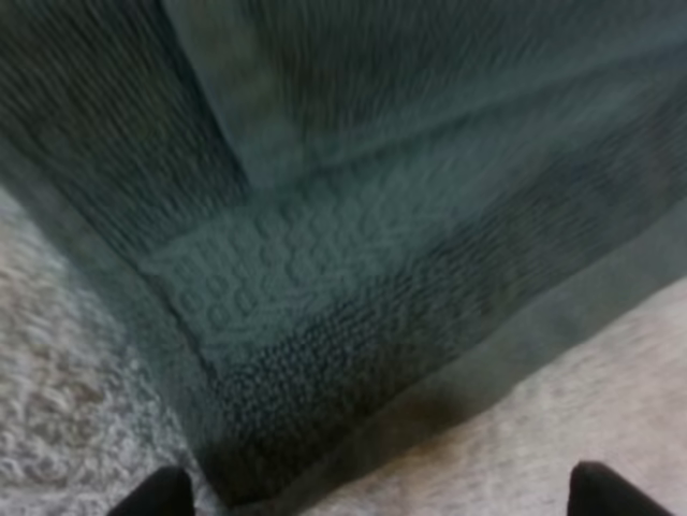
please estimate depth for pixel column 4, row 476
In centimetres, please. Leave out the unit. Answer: 10.4
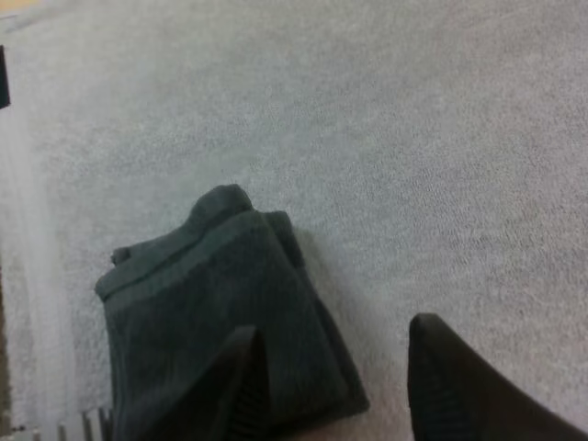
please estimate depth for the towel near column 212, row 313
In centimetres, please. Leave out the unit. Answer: 37.2
